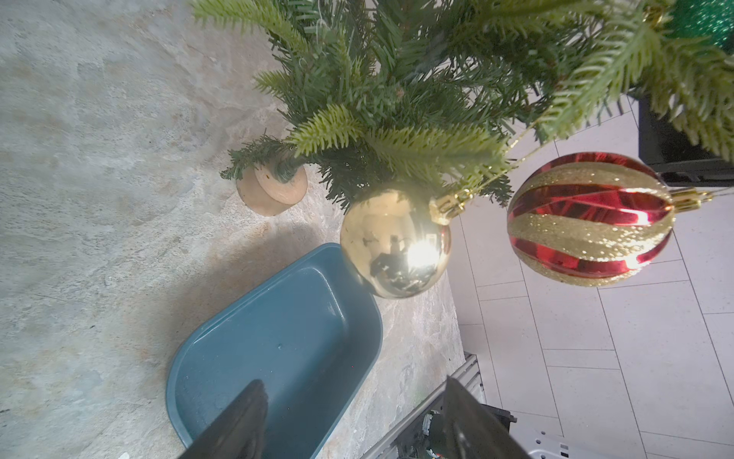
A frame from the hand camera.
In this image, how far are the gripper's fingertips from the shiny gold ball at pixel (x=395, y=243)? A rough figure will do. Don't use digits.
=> Fifty-seven millimetres
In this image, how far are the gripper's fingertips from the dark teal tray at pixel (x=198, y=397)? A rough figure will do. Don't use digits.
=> Two hundred thirty-three millimetres
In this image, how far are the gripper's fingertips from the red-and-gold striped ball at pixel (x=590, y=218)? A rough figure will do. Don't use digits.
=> One hundred forty-four millimetres
